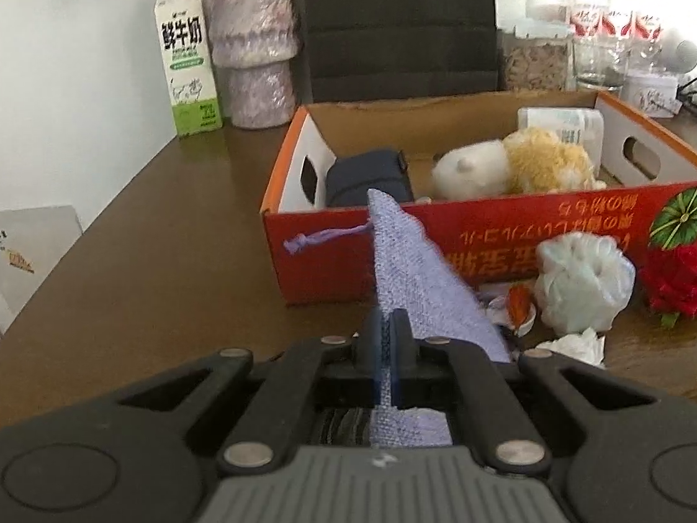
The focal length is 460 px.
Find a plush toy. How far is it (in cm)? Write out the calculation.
Position in the image: (529, 160)
Opposite edges: (433, 168), (588, 156)
Size in the image = sqrt((588 - 433)^2 + (168 - 156)^2) = 155 px
Physical size ≈ 12.9 cm
Distance = focal length * physical size / size in the image = 460 * 12.9 / 155 = 38.3 cm
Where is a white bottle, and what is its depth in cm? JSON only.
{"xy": [546, 3], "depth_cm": 65.4}
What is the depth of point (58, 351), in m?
0.26
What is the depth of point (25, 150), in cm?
76.4
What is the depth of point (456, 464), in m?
0.06
